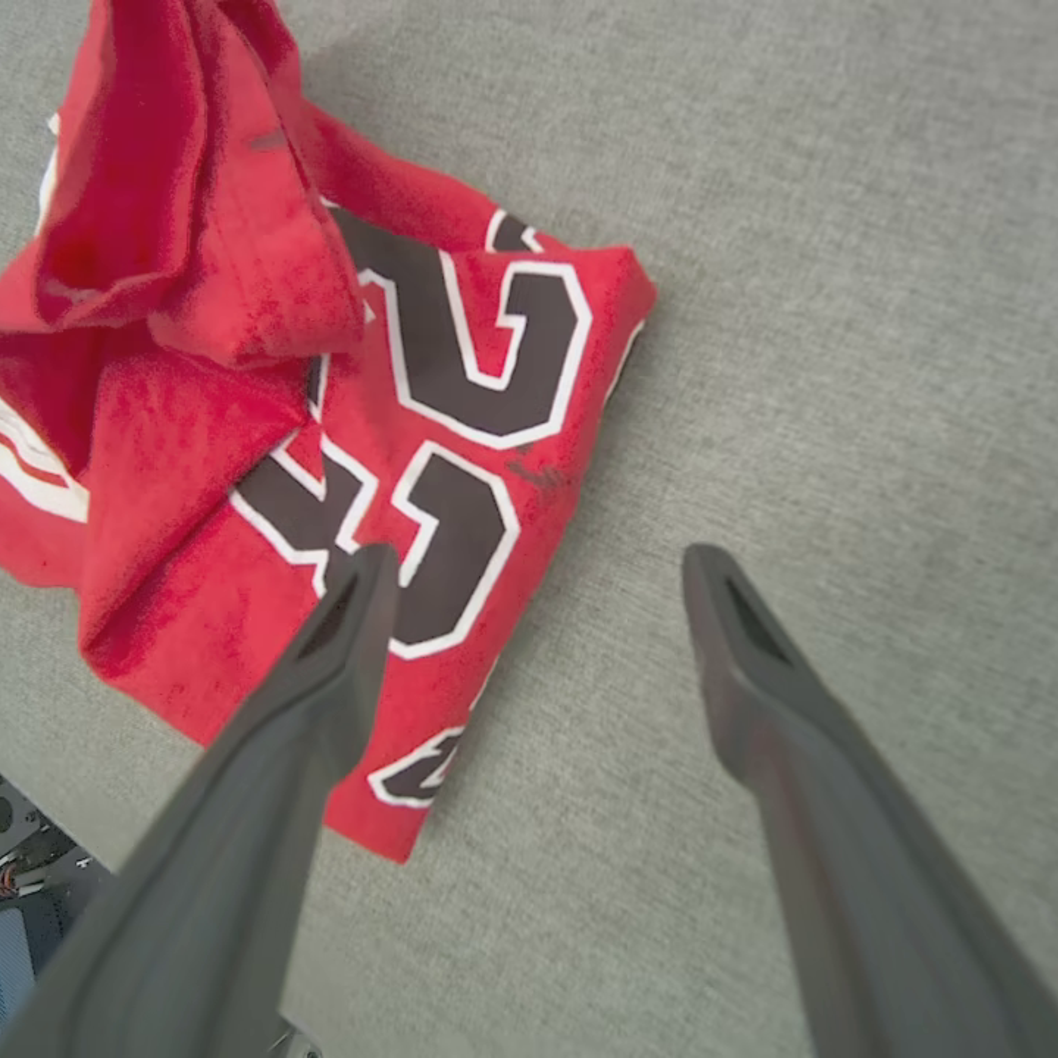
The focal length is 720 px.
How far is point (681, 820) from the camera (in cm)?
16.3
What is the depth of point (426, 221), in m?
0.172
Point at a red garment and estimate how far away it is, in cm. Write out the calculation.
Position in the image: (301, 350)
Opposite edges: (5, 273), (558, 540)
Size in pixels = sqrt((558 - 5)^2 + (540 - 273)^2) = 614 px
True size ≈ 13.1 cm
Depth = focal length * true size / size in pixels = 720 * 13.1 / 614 = 15.4 cm
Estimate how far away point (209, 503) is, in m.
0.164
